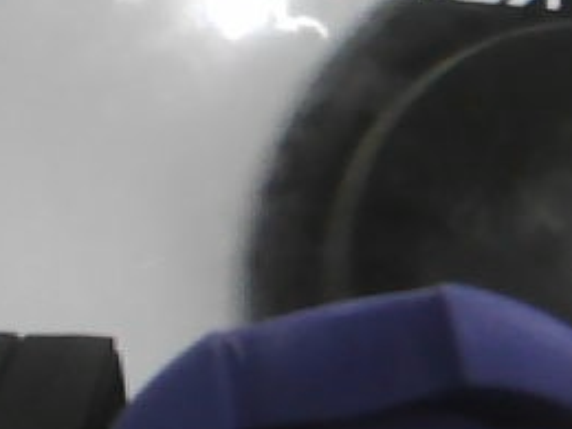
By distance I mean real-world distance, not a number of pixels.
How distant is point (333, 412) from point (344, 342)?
Around 0.5 centimetres, point to point.
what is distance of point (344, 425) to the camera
It's about 8.5 centimetres away.
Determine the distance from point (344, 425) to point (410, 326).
About 0.9 centimetres apart.
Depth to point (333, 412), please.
Looks like 8.3 centimetres.
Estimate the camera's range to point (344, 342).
The depth is 8.5 centimetres.
